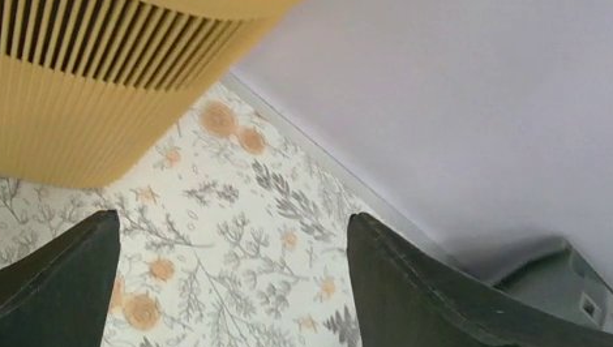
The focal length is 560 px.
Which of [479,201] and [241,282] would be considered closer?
[241,282]

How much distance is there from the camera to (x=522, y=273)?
58.6 centimetres

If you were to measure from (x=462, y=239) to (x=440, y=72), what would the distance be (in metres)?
0.220

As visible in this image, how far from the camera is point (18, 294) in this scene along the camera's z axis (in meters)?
0.085

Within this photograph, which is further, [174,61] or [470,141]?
[470,141]

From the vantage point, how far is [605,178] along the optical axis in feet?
1.643

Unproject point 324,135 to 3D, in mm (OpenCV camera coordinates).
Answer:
(17, -41, 602)

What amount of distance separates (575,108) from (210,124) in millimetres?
317

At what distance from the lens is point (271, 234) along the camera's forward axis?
1.774 feet

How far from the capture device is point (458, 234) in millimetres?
631

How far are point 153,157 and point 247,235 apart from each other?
0.114 m

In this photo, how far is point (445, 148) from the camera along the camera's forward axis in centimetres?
54.7

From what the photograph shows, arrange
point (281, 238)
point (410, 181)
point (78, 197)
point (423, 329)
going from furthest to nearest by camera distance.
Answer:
1. point (410, 181)
2. point (281, 238)
3. point (78, 197)
4. point (423, 329)

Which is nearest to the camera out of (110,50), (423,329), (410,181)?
(423,329)

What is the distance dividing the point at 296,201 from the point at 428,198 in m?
0.143

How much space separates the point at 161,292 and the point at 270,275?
107 millimetres

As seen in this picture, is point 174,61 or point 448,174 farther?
point 448,174

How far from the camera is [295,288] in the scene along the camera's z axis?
533mm

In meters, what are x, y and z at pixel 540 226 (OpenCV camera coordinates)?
(0.224, 0.050, 0.571)

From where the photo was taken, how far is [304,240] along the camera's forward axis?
557 mm

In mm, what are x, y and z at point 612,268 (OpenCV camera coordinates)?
(290, 90, 572)

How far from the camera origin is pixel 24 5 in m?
0.225

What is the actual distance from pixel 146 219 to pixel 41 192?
0.091 m
